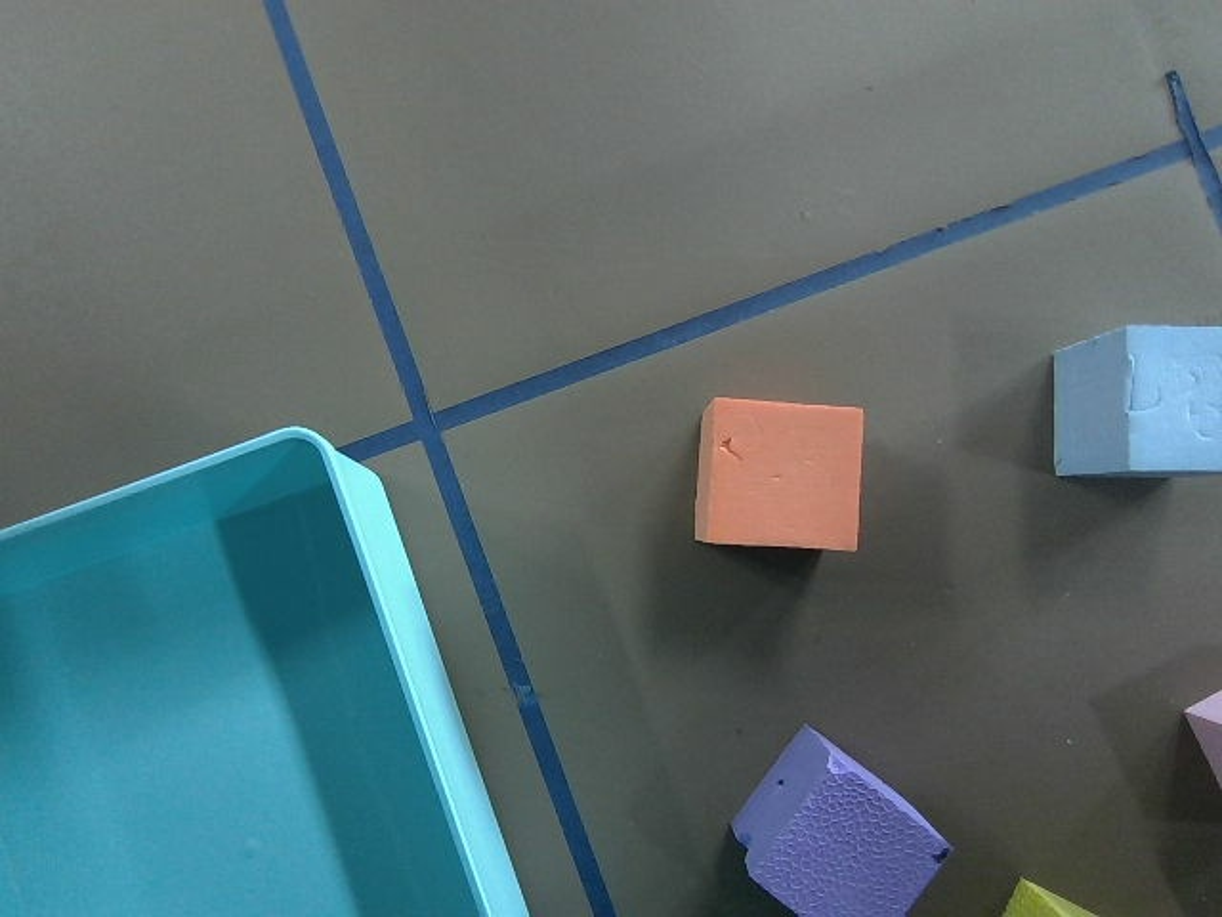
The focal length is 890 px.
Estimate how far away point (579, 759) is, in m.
0.416
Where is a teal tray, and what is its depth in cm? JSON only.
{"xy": [235, 740], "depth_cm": 41.2}
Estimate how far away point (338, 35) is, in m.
0.433
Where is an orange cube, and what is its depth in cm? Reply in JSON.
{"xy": [778, 482], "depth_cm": 36.5}
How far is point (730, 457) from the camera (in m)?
0.366
